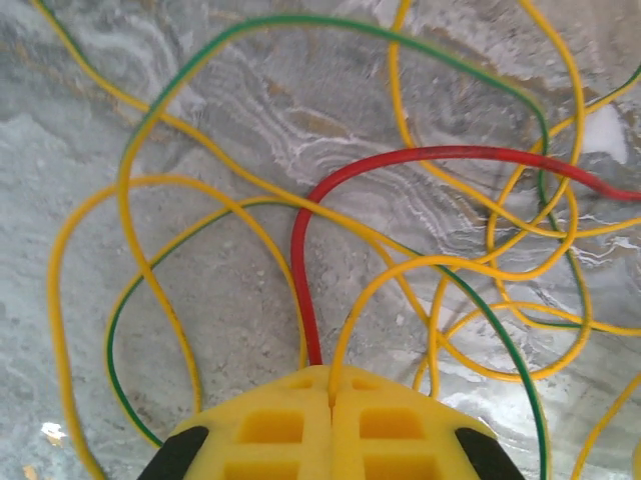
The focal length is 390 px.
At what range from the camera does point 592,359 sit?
129 mm

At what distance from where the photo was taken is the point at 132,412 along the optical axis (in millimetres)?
92

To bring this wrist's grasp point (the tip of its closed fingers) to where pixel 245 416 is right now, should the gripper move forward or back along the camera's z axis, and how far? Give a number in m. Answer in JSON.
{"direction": "back", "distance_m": 0.024}

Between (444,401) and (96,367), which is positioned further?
(444,401)

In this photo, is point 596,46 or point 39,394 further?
point 596,46

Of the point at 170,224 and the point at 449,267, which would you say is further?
the point at 449,267

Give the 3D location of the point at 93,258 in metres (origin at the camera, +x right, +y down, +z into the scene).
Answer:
(-0.052, 0.004, 0.088)

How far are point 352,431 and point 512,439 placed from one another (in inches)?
3.45

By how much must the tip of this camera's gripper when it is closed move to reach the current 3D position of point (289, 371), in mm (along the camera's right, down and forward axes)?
(-11, -1, 9)

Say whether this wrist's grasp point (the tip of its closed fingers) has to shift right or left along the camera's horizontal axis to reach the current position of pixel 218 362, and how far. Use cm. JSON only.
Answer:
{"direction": "left", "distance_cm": 2.8}

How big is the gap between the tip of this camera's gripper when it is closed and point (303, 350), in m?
0.01

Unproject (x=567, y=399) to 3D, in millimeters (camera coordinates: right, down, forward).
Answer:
(80, 52, 128)

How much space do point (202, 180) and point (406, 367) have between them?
0.244 ft

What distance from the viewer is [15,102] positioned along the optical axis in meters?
0.08

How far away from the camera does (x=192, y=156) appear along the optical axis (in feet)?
0.30

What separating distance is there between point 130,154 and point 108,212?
1.4 cm

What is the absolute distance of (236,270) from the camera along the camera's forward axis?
97mm

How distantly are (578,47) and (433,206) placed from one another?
69mm

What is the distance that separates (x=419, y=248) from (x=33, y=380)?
0.10 meters

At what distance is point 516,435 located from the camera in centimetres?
12.3

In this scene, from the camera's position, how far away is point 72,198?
86 millimetres

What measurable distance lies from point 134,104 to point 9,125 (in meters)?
0.03

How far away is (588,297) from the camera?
127 mm

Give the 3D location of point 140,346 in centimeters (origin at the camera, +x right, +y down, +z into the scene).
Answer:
(-4.3, 2.5, 9.2)

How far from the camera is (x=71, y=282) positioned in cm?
8.7
